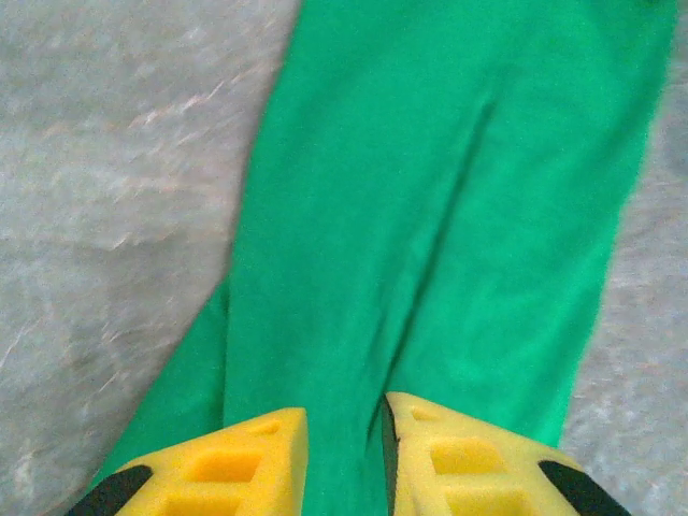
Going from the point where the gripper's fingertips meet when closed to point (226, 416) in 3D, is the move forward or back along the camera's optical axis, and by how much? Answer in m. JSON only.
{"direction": "forward", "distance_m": 0.066}

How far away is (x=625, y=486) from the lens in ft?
0.886

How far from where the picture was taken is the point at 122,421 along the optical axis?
153mm

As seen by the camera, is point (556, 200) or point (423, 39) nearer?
point (423, 39)

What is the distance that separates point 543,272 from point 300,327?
0.143 meters

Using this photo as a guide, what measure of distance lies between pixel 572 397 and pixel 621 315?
6.5cm

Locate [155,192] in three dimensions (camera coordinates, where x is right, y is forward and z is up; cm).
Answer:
(-6.9, 15.7, 2.5)

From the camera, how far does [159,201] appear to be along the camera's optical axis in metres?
0.158

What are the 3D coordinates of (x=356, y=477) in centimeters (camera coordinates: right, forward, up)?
(0.8, 18.1, -9.4)

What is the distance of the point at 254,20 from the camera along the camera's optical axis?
17.2 centimetres

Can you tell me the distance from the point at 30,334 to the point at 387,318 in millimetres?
136

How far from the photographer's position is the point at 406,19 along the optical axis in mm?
199

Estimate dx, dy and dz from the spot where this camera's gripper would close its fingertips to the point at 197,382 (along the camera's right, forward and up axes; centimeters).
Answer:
(-5.4, 6.5, -1.2)

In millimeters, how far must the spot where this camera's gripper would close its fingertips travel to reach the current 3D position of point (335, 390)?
89

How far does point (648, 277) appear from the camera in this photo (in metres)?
0.279

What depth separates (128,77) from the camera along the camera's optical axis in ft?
0.504

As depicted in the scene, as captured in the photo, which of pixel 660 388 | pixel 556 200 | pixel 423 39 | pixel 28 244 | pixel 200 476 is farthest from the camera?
pixel 660 388

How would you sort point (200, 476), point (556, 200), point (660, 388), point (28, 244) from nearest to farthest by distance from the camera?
point (200, 476), point (28, 244), point (556, 200), point (660, 388)

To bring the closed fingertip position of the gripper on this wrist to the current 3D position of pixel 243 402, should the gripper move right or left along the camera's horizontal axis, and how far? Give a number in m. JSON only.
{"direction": "left", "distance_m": 0.038}

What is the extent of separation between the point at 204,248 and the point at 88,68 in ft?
0.246

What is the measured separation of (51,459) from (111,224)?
0.084 meters

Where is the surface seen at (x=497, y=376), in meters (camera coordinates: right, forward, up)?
(0.081, 0.215, -0.060)

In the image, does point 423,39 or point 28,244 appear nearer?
point 28,244

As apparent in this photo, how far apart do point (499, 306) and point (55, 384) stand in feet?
0.643

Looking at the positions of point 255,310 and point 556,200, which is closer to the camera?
point 255,310

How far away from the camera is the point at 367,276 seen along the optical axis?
0.613 ft

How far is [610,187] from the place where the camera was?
0.257 metres
